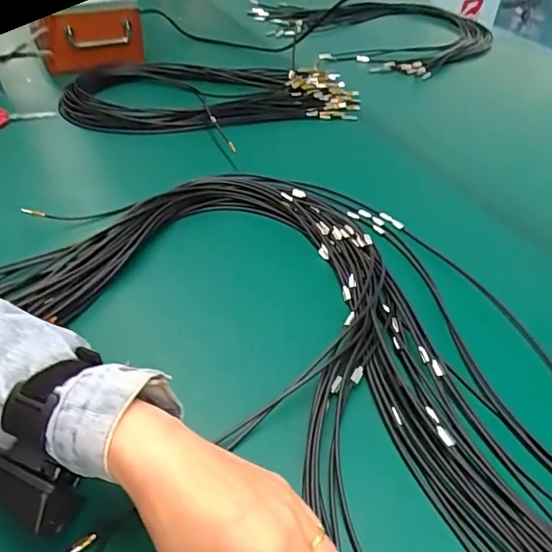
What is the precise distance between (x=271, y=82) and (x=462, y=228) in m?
0.439

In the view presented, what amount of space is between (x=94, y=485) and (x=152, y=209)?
325 mm

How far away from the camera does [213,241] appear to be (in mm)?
625

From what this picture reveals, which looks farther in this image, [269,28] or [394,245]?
[269,28]

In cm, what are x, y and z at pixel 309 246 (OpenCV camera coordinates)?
(3.9, -3.4, 59.9)

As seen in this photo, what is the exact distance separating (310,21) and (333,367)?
1088 millimetres

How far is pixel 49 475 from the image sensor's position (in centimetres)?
31.0

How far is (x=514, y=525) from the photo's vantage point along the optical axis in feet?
1.197

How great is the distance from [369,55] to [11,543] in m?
1.048

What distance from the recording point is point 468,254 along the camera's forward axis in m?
0.979

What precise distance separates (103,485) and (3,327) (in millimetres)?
129

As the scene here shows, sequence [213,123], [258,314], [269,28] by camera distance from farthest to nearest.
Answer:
[269,28] → [213,123] → [258,314]

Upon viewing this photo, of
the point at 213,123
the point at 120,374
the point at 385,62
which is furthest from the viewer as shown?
the point at 385,62

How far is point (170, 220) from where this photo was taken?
0.623m

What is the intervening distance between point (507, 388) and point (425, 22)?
1169 mm

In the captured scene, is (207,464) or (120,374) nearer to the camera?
(207,464)

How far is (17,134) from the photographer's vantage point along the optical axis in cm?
78.3

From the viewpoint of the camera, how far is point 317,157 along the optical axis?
89.6 cm

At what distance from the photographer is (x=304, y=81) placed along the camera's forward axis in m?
0.937

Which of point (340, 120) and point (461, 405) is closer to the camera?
point (461, 405)

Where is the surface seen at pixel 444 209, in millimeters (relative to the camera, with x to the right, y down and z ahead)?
(306, -121, 938)

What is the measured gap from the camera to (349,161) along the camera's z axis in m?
0.937

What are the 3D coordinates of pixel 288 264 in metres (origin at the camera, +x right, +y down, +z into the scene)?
(0.015, -0.013, 0.600)
